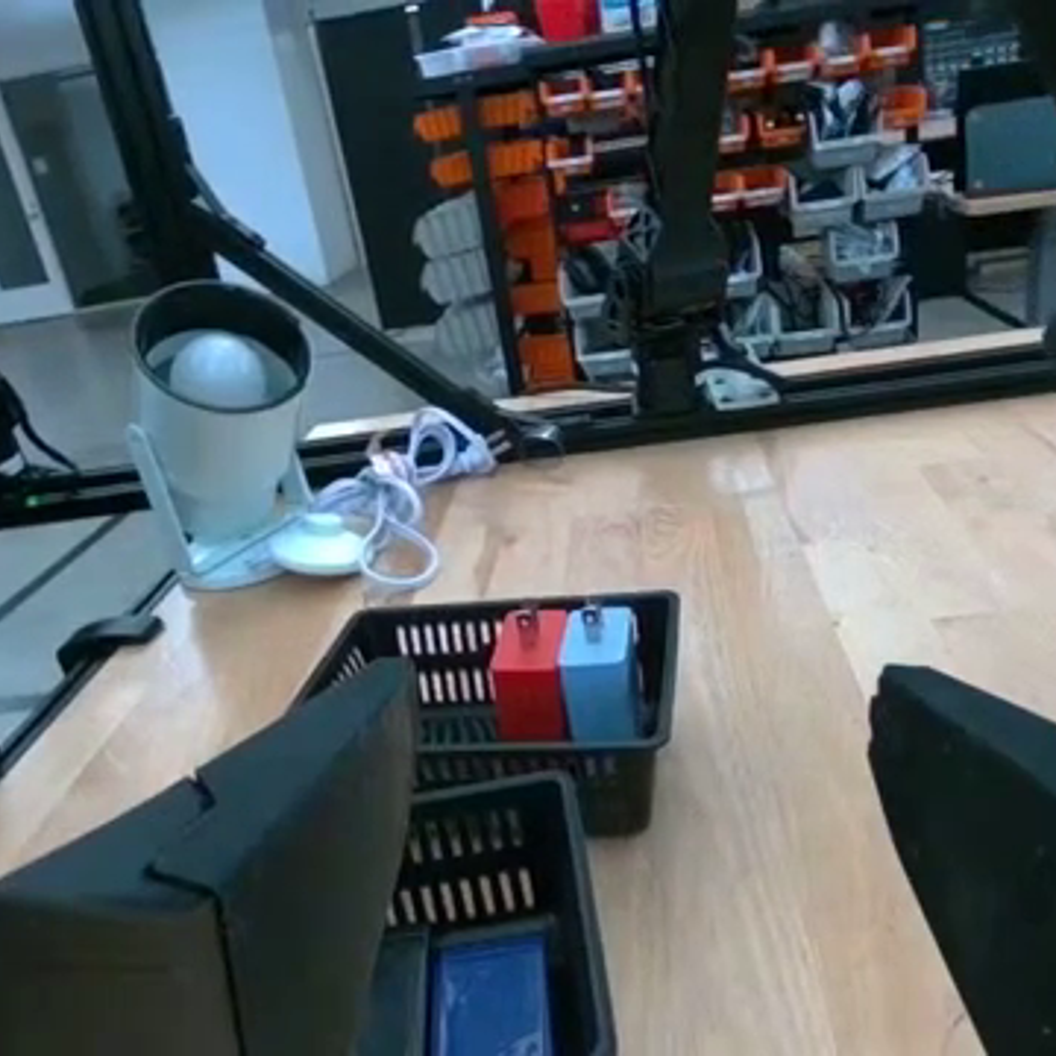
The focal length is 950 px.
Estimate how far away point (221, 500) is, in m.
0.62
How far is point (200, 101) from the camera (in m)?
4.71
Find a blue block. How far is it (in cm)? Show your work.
Location: (596, 643)
Opposite edges: (561, 674), (638, 674)
Apparent size = 638 − 561 = 77 px
Actual size ≈ 3.0 cm
Depth = focal length × actual size / apparent size = 950 × 3.0 / 77 = 37.0 cm
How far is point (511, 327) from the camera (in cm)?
284.2
